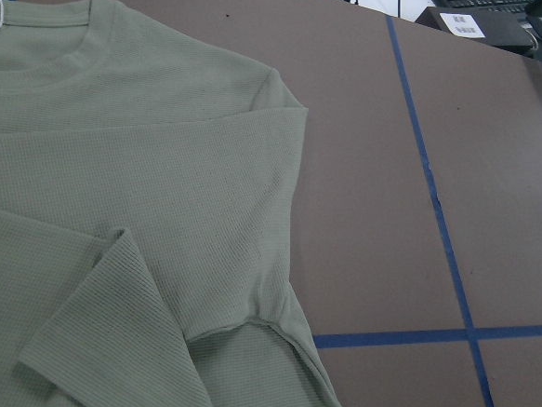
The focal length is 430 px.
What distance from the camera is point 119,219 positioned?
1.001ft

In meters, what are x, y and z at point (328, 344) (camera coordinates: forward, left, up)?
(0.325, -0.043, -0.106)

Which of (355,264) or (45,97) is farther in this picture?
(355,264)

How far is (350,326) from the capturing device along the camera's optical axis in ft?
1.112

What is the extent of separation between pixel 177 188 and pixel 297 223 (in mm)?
103

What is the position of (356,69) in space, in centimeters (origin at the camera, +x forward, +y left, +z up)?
(48.2, -9.6, 15.0)

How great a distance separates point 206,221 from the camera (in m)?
0.329

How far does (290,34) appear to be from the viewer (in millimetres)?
465

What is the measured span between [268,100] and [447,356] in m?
0.275

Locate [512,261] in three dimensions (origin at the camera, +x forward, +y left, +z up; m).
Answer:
(0.441, -0.249, -0.059)

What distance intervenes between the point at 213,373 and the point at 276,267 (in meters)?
0.085

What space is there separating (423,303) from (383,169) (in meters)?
0.133

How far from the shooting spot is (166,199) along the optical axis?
1.067ft

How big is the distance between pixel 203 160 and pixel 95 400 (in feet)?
0.611

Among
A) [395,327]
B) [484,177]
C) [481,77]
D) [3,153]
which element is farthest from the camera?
[481,77]

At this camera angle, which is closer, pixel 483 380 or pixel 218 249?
pixel 218 249

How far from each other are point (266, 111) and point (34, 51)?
19.1cm

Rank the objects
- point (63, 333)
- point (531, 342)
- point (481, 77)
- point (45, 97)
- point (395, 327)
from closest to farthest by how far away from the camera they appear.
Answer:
point (63, 333) → point (45, 97) → point (395, 327) → point (531, 342) → point (481, 77)

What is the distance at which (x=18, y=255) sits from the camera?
0.884 ft

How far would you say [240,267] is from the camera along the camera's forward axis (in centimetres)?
30.9

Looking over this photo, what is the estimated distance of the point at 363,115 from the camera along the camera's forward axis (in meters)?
0.454

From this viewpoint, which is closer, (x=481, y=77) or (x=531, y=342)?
(x=531, y=342)

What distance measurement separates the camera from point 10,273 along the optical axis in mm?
263
